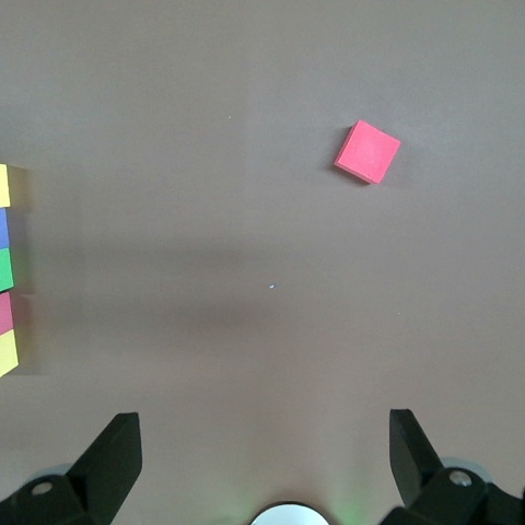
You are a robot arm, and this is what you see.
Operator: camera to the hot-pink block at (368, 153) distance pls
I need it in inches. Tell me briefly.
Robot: From where the picture was taken, the hot-pink block at (368, 153) is about 21.3 in away.
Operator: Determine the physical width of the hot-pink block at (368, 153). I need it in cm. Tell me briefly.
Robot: The estimated width of the hot-pink block at (368, 153) is 6.3 cm.
